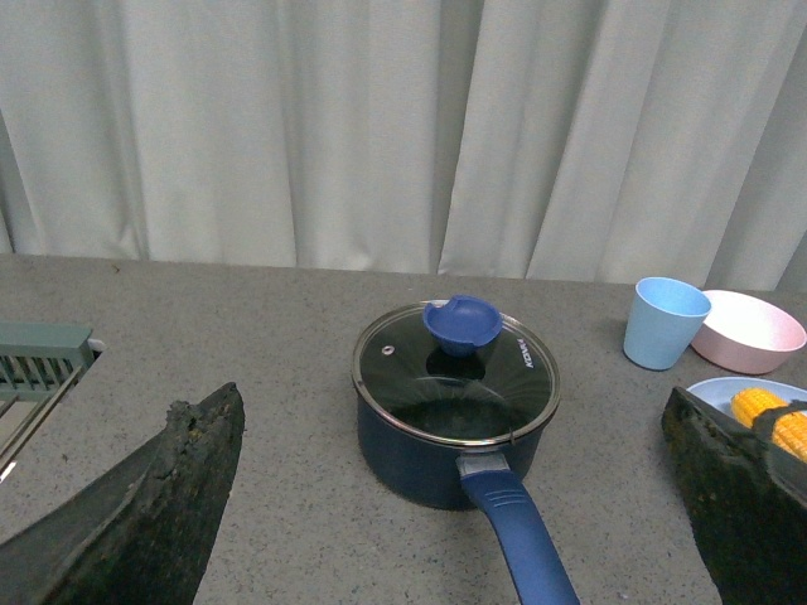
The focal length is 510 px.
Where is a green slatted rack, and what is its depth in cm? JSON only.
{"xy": [39, 361], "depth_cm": 55.1}
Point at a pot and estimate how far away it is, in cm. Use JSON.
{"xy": [429, 449], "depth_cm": 34.7}
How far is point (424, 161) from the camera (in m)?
0.610
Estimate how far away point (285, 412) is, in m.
0.470
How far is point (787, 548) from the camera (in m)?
0.070
